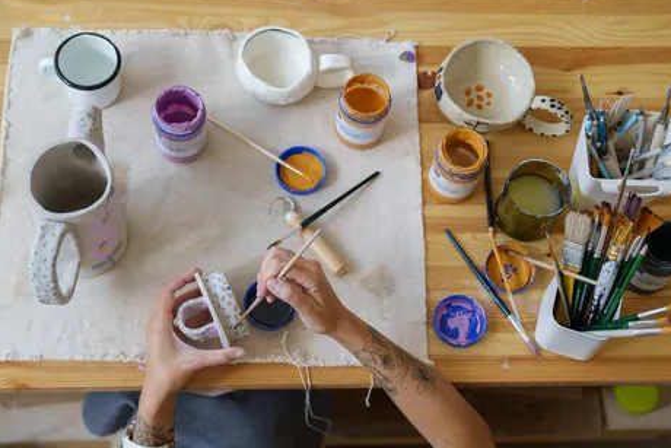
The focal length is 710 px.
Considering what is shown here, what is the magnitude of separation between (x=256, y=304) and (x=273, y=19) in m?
0.47

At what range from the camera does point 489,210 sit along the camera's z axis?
40.4 inches

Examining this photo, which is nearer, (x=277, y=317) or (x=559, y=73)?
(x=277, y=317)

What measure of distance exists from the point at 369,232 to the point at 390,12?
369 millimetres

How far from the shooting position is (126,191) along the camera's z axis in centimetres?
100

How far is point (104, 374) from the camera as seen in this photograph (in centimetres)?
92

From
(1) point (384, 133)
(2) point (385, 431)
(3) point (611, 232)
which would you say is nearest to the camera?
(3) point (611, 232)

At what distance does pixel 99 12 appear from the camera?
3.58 ft

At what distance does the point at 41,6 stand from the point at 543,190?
2.61 ft

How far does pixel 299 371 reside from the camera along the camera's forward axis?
0.94m

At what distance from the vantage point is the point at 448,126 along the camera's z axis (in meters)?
1.08

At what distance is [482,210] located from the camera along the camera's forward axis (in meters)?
1.04

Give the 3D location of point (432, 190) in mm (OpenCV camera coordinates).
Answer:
(142, -49, 1044)

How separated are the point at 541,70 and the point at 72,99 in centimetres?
71

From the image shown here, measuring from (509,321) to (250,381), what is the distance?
36 centimetres

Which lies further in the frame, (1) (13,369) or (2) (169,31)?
(2) (169,31)

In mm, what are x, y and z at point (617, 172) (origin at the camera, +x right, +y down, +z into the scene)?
(383, -69, 977)

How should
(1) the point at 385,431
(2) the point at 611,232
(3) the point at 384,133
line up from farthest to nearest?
(1) the point at 385,431 → (3) the point at 384,133 → (2) the point at 611,232

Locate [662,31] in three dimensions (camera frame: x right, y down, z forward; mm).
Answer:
(524, -308, 1162)

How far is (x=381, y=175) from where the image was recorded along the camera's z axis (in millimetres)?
1043

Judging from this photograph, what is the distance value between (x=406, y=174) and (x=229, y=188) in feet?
0.85

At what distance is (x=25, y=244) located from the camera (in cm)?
96

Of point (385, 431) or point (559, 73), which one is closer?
point (559, 73)
